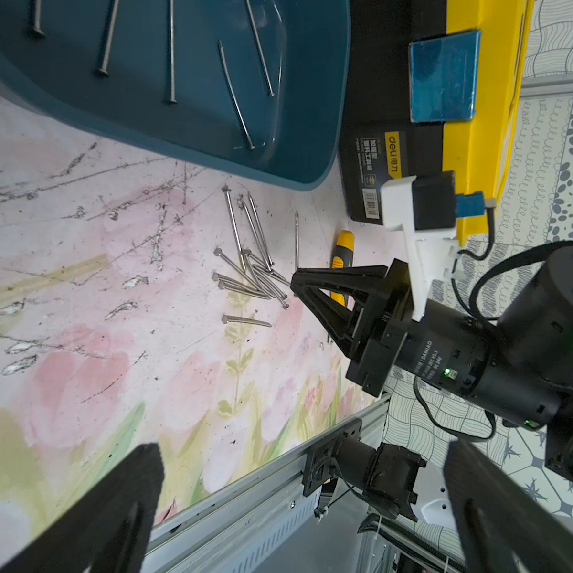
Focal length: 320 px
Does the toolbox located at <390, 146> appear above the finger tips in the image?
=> Yes.
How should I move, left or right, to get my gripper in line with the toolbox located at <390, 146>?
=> Right.
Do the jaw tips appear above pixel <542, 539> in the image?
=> Yes.
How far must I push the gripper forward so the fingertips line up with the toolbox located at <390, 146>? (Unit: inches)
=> 12.8 inches.
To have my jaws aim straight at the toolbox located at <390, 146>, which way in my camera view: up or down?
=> Up.
